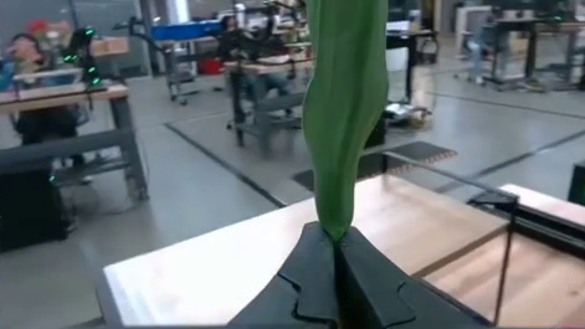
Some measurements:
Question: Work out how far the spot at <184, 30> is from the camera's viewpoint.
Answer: 4.58 m from the camera.

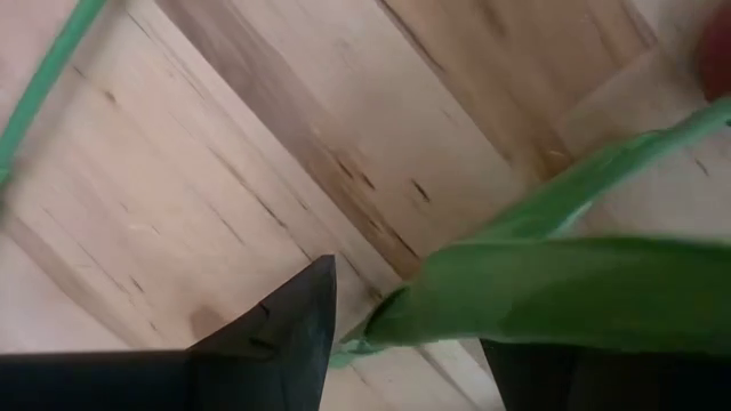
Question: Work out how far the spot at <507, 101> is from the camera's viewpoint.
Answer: 0.09 m from the camera.

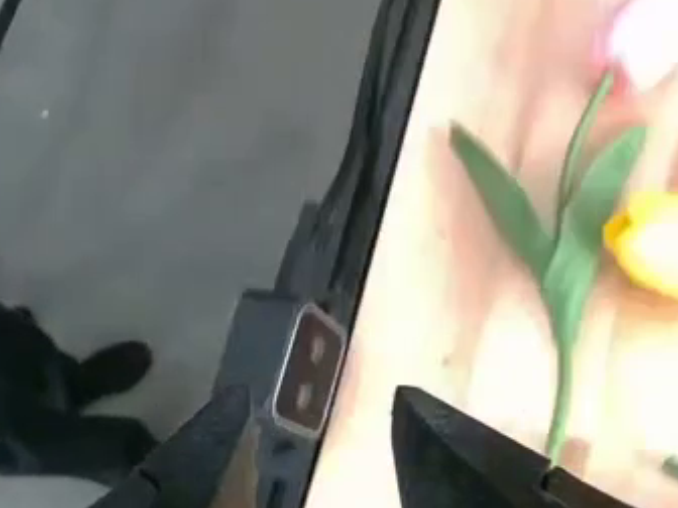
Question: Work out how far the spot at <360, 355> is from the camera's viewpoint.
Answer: 0.27 m from the camera.

